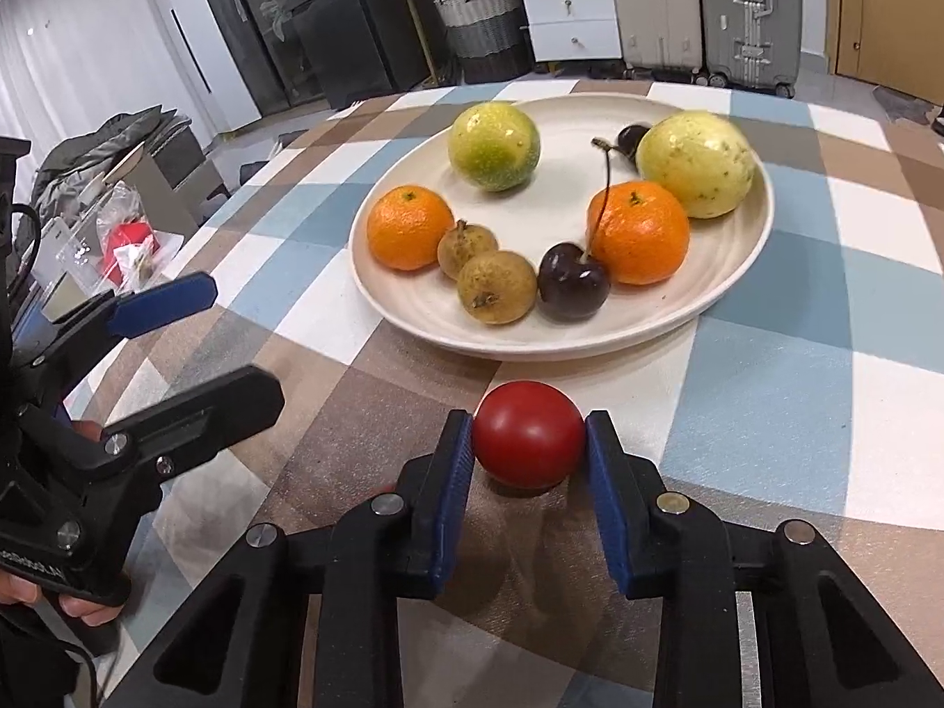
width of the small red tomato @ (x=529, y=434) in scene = 1.2 inches
